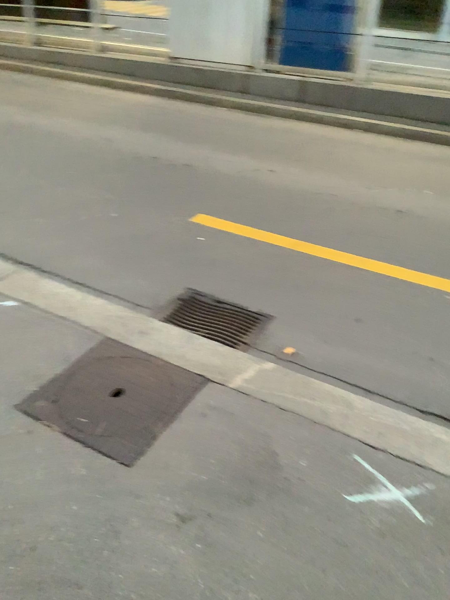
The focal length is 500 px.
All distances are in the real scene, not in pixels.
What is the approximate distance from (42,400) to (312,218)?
2484 mm

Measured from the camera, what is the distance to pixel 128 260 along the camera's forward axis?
3.05m

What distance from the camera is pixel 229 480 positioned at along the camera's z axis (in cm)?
160

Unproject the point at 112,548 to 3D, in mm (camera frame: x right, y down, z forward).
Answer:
(-308, 704, 1371)

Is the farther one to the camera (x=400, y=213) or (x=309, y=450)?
(x=400, y=213)

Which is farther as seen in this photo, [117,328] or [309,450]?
[117,328]

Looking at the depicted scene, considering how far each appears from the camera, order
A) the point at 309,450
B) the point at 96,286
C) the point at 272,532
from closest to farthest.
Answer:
the point at 272,532 < the point at 309,450 < the point at 96,286

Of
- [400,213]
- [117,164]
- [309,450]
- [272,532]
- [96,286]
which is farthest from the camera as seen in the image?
[117,164]

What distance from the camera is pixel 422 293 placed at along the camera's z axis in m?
2.87

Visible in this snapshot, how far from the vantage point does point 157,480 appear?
1.58m

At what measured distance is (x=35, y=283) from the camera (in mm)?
2693

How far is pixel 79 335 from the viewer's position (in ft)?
7.29

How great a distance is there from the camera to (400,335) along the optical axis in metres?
2.52

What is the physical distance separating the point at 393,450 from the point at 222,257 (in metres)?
1.69

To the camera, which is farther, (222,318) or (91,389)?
(222,318)

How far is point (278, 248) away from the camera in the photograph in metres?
3.25

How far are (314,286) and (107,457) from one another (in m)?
1.65

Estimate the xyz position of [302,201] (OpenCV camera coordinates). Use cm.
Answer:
(63, -74, 398)

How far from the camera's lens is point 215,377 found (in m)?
2.05

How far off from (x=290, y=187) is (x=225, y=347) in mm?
2330

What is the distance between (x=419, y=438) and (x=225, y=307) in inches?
47.5

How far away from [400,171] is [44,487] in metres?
4.25

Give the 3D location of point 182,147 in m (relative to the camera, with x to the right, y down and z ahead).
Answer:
(-0.41, -1.44, 4.89)
